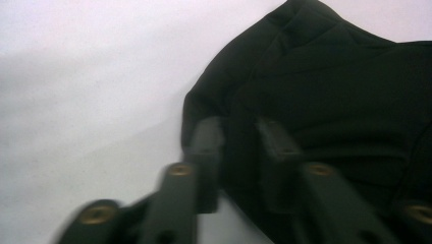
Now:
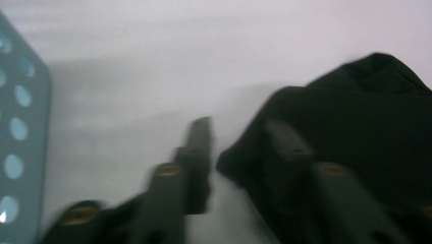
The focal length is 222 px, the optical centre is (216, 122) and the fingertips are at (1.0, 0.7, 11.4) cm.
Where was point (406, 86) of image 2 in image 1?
[326, 23]
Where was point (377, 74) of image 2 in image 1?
[296, 16]
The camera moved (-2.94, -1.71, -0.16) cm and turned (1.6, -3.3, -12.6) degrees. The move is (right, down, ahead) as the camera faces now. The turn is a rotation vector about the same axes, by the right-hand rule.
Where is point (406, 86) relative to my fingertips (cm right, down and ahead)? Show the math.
In image 1: (326, 23)
Lens distortion: small
With the camera's turn undone = (326, 23) rotated by (-1.6, 3.3, 12.6) degrees = (360, 55)
Shift in x = 360 - 406 = -46 px
Pixels from centre = 360 - 216 = 144 px
Depth = (focal length × move right - pixels from centre × move ahead) / shift = (222 × (-2.94) - 144 × (-0.16)) / (-46) = (-652.68 - (-23.04)) / (-46) = -629.64 / (-46) = 13.7 cm
Right of the camera ≈ 11.9 cm
Down from the camera ≈ -2.2 cm
Offset = (right, down, depth) - fingertips = (11.9, -2.2, 13.7) - (1.0, 0.7, 11.4) = (10.9, -2.9, 2.3) cm
Is that point where the fingertips would close? no
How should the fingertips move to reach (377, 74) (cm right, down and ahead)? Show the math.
In image 1: (296, 16)
Lens distortion: small
With the camera's turn undone = (296, 16) rotated by (-1.6, 3.3, 12.6) degrees = (331, 42)
Shift in x = 331 - 377 = -46 px
Pixels from centre = 331 - 216 = 115 px
Depth = (focal length × move right - pixels from centre × move ahead) / shift = (222 × (-2.94) - 115 × (-0.16)) / (-46) = (-652.68 - (-18.4)) / (-46) = -634.28 / (-46) = 13.8 cm
Right of the camera ≈ 10.2 cm
Down from the camera ≈ -3.0 cm
Offset = (right, down, depth) - fingertips = (10.2, -3.0, 13.8) - (1.0, 0.7, 11.4) = (9.2, -3.7, 2.4) cm
Is that point where the fingertips would close? no
